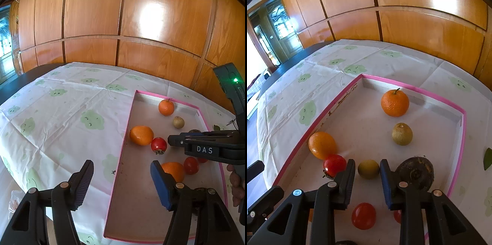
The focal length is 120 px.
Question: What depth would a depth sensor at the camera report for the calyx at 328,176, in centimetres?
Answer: 11.8 cm

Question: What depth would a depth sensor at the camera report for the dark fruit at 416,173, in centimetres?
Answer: 10.1 cm

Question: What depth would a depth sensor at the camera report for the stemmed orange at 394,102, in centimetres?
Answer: 14.7 cm

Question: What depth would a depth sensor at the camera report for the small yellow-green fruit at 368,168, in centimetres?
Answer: 11.6 cm

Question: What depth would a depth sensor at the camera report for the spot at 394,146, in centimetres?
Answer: 14.5 cm

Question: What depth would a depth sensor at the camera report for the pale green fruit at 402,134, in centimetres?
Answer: 13.1 cm

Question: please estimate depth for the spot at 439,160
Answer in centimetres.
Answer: 12.5 cm

